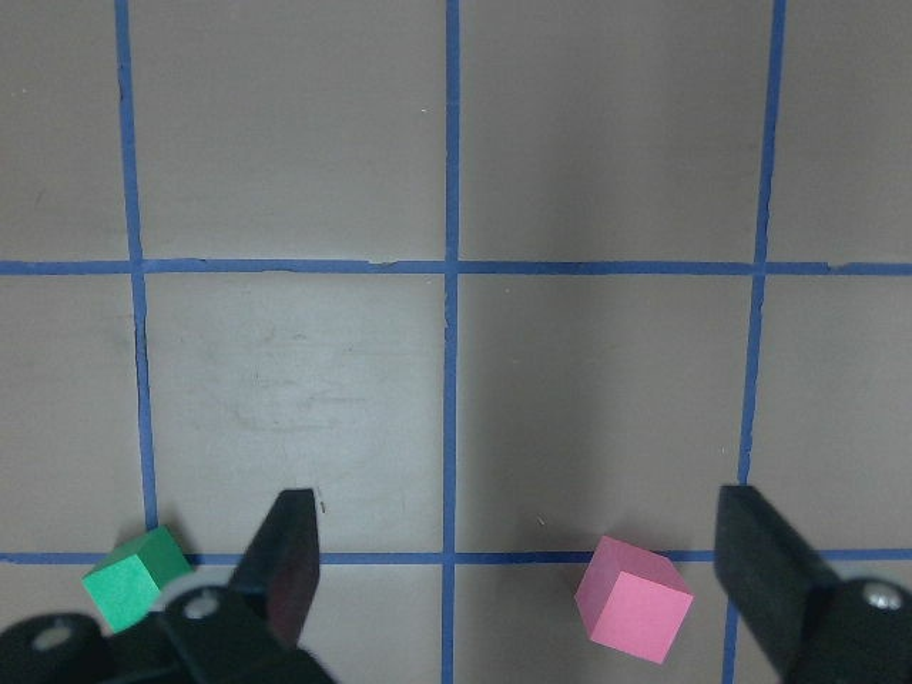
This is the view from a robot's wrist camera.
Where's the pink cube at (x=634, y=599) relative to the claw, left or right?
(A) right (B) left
A
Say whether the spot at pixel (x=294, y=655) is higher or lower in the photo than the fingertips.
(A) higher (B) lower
B
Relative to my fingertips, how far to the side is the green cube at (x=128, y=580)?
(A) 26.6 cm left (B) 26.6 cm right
A
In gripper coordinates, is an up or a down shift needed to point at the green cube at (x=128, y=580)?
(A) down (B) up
A
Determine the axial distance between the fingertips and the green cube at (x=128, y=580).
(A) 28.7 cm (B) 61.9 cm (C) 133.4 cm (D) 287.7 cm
A
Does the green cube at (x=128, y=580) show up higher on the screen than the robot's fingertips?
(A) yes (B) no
B
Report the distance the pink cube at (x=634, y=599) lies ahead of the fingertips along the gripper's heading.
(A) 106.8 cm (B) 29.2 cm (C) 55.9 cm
B
